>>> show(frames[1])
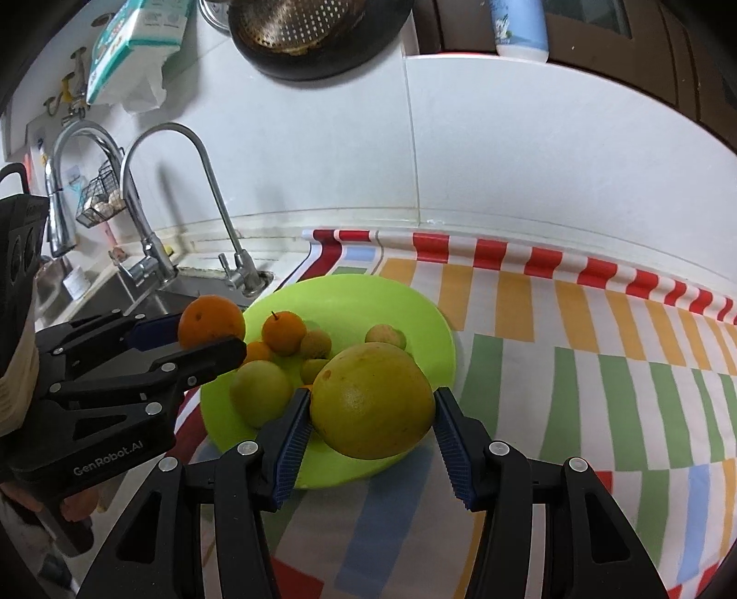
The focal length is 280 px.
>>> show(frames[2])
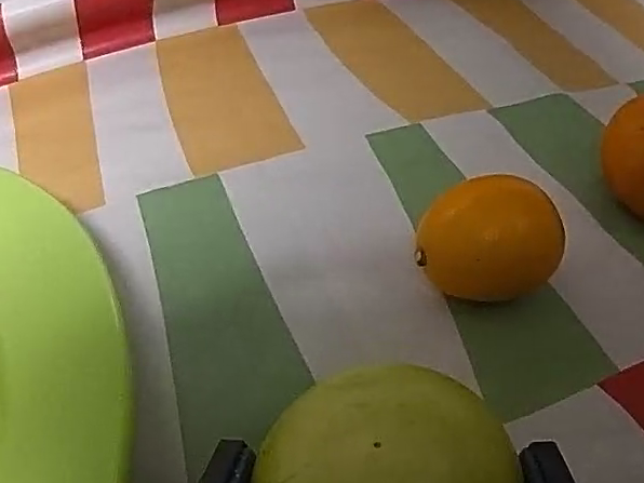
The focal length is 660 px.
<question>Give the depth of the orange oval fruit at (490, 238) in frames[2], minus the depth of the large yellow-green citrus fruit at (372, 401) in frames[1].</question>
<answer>66 mm</answer>
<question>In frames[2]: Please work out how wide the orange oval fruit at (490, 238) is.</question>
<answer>39 mm</answer>
